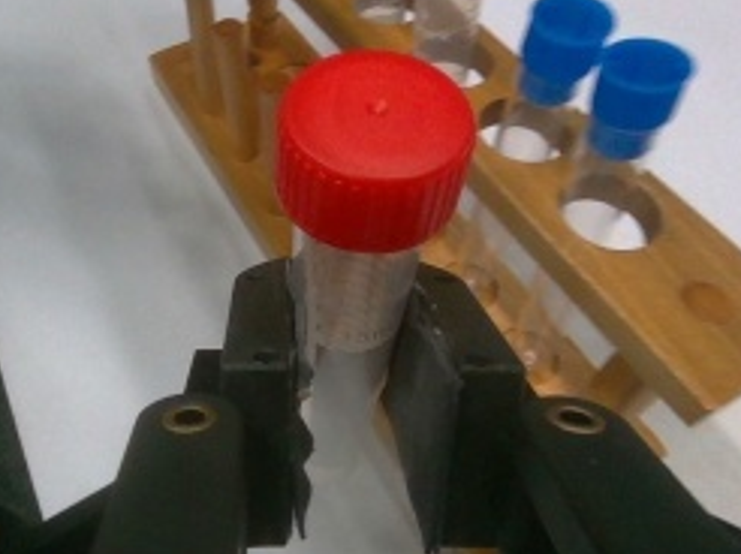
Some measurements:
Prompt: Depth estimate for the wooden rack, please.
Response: 13.1 cm

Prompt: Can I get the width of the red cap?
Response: 1.6 cm

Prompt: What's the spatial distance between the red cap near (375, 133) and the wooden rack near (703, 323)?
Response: 11.1 cm

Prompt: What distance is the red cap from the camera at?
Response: 5.4 cm

